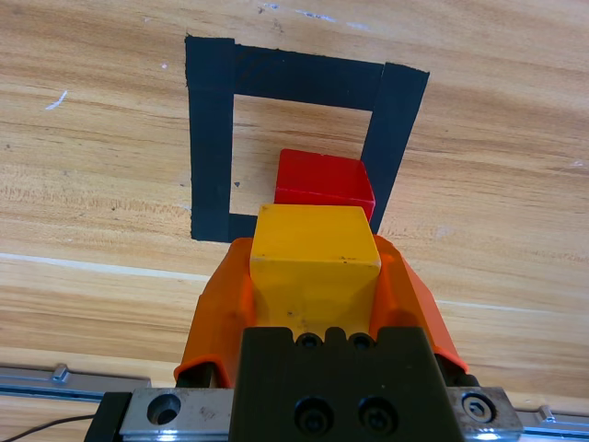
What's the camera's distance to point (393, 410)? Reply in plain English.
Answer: Point (393, 410) appears at a camera distance of 6.5 cm.
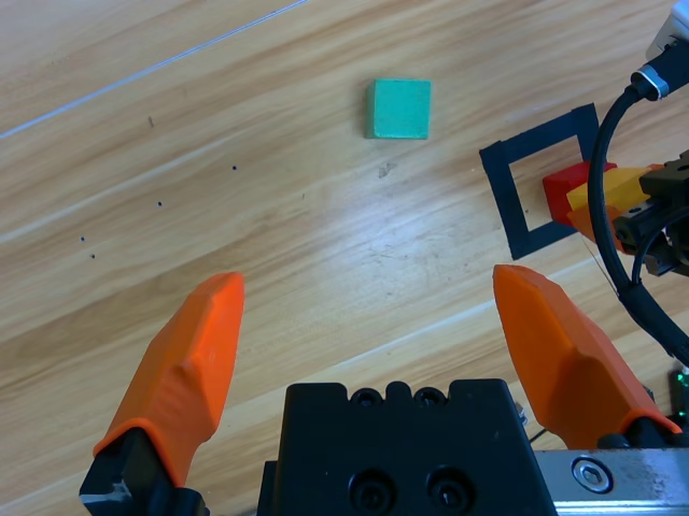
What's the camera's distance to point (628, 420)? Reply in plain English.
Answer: Point (628, 420) appears at a camera distance of 8.1 cm.
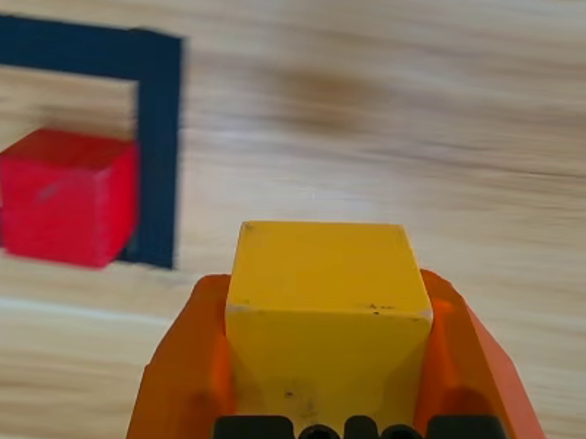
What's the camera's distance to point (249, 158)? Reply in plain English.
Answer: Point (249, 158) appears at a camera distance of 24.0 cm.
